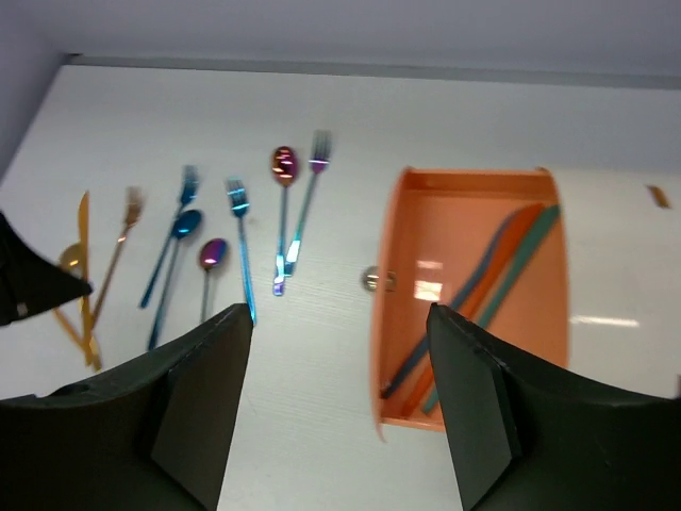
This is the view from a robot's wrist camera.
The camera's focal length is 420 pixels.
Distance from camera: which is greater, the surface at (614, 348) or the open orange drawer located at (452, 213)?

The open orange drawer located at (452, 213)

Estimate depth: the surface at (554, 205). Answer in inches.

12.3 inches

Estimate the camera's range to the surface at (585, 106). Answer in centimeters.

53.3 centimeters

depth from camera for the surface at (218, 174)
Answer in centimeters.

61.4 centimeters

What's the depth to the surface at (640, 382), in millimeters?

211 millimeters

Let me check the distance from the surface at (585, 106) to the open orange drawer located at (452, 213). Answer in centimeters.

33.9 centimeters

